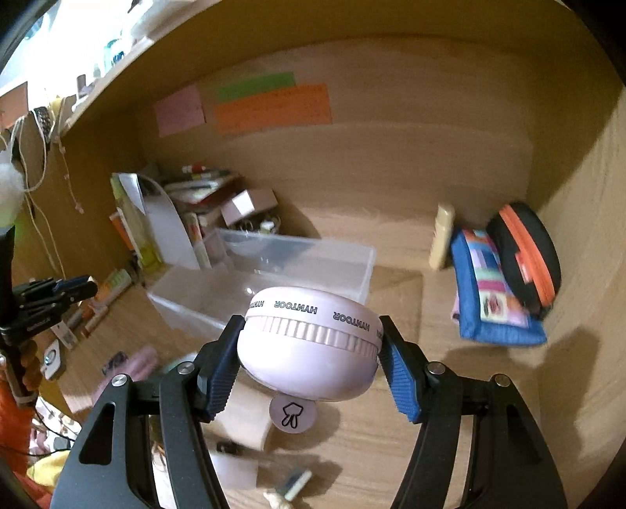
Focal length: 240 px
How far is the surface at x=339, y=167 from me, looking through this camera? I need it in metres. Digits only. 0.357
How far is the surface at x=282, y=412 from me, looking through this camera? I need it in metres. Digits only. 0.086
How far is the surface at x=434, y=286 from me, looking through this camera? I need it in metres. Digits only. 0.321
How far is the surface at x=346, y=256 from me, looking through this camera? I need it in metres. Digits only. 0.309
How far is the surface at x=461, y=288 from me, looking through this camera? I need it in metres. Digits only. 0.244
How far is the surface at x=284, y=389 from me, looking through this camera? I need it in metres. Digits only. 0.079
